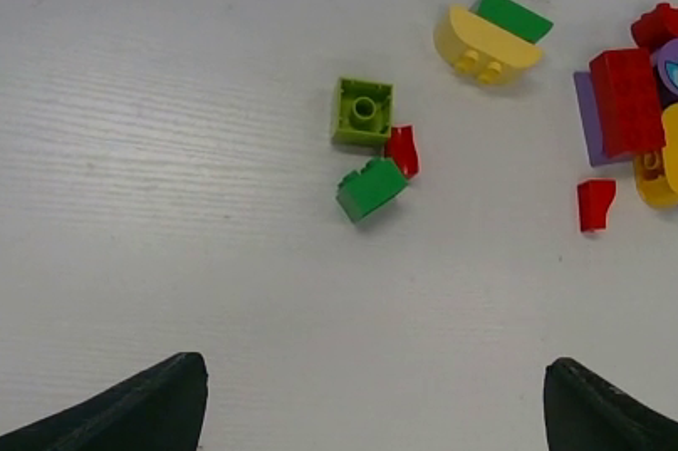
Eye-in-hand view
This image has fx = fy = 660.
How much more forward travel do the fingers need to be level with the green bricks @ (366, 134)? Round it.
22 cm
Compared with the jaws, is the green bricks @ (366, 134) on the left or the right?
left
